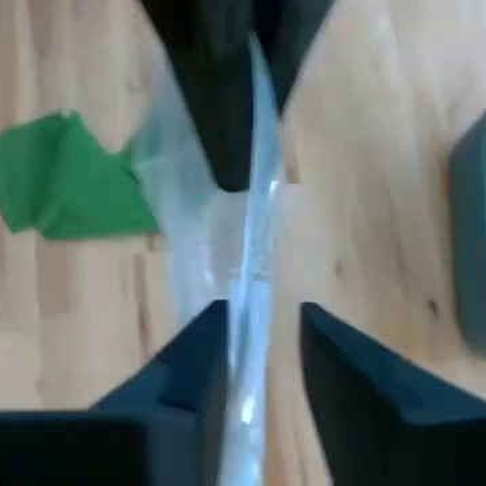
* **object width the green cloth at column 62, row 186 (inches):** 5.1
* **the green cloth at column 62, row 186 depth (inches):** 15.8
